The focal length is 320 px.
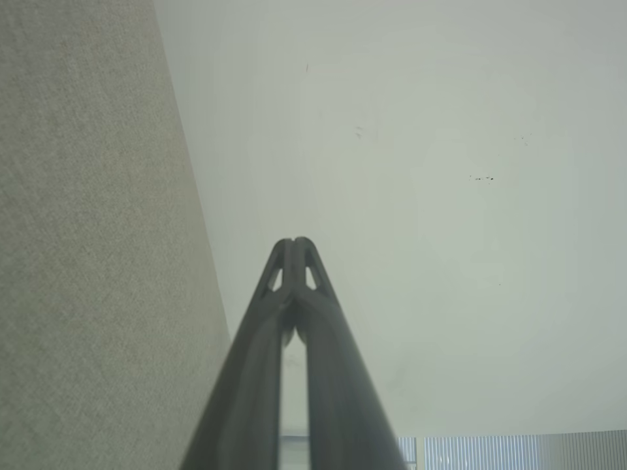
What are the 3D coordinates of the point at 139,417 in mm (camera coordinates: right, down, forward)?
(-134, 141, 244)

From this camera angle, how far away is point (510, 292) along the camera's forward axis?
75.7cm

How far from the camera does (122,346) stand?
22.1 cm

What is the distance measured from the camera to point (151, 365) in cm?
26.0

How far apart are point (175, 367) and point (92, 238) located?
0.550 ft

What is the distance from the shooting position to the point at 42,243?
0.156 meters

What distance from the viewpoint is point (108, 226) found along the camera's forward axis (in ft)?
0.668

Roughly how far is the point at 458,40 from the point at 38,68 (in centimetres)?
54.3

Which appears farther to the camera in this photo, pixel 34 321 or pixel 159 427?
pixel 159 427

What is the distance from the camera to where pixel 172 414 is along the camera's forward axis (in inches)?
11.70

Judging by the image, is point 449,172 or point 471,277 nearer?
point 449,172

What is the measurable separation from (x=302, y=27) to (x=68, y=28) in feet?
1.265

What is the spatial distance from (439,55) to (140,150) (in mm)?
477

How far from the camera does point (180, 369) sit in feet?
1.033

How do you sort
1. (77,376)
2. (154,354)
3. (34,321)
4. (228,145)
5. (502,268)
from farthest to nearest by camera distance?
1. (502,268)
2. (228,145)
3. (154,354)
4. (77,376)
5. (34,321)

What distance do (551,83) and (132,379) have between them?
70.6cm

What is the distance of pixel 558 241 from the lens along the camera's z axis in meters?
0.701

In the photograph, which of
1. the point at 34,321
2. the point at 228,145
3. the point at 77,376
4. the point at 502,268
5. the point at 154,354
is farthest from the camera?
the point at 502,268

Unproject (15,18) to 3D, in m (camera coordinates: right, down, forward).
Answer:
(-0.137, -0.100, 0.134)

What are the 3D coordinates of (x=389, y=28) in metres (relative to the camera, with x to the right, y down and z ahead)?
(0.116, -0.316, 0.476)

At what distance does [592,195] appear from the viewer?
63.5cm

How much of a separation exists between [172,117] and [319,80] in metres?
0.297
